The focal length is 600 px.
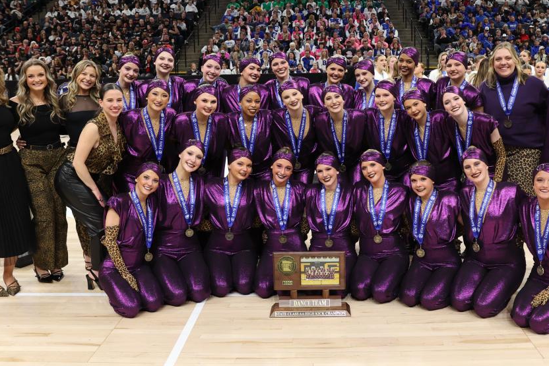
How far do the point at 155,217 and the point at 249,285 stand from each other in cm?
86

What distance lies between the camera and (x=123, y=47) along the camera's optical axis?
16145 mm

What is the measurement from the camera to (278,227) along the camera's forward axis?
177 inches

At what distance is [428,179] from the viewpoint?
4.10 meters

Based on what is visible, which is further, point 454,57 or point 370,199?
point 454,57

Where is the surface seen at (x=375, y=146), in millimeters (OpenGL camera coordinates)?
(802, 287, -4729)

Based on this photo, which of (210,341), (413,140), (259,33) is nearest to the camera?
(210,341)

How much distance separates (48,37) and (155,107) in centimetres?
1527

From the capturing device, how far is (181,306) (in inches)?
175

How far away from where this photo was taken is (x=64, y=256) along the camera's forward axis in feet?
16.7

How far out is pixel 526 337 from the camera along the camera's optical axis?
3756 millimetres

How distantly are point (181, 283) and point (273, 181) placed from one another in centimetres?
100

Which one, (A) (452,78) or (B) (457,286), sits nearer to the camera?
(B) (457,286)

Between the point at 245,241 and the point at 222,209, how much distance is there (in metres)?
0.33

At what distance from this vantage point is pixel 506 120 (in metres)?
4.44

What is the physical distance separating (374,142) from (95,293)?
8.12 ft

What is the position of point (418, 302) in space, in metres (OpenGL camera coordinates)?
(1.02, -0.85, -4.26)

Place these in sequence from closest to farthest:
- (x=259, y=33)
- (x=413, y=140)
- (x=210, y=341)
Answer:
1. (x=210, y=341)
2. (x=413, y=140)
3. (x=259, y=33)

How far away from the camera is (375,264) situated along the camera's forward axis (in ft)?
14.4

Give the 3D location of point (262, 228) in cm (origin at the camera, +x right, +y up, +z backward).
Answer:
(-9, -36, -482)

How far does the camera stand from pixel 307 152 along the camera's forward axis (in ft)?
15.9

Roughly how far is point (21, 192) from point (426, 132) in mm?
3053

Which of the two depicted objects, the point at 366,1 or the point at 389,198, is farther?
the point at 366,1
